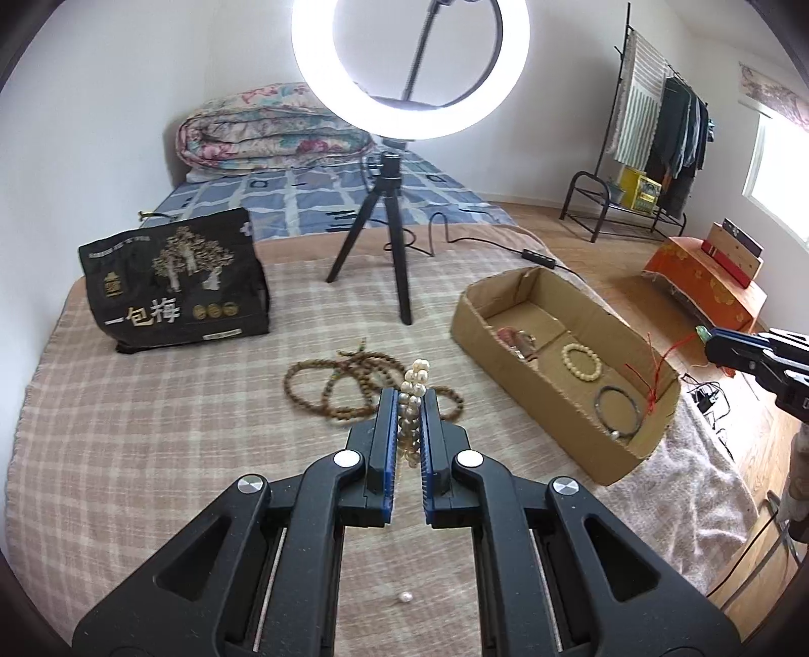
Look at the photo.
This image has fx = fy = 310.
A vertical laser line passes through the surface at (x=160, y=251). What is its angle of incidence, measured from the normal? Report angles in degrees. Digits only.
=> 87
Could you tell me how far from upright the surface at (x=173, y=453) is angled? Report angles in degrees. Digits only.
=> 90
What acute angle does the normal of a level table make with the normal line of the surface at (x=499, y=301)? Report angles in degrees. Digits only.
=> 79
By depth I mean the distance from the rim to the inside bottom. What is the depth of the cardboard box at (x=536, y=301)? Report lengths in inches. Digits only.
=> 2.2
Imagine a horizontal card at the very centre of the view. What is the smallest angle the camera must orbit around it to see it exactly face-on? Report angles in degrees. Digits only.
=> 49
